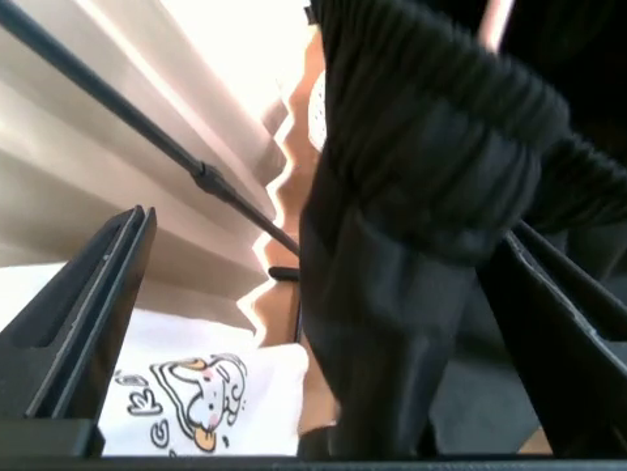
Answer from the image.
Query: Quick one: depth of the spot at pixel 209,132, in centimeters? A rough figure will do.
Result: 98
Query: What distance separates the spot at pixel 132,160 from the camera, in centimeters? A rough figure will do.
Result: 80
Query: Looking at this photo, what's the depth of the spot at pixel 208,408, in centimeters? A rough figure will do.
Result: 54
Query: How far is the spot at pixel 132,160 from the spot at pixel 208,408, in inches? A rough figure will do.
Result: 20
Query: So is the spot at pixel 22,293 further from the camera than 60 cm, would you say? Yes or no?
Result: No.
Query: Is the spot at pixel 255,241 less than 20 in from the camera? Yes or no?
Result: No.
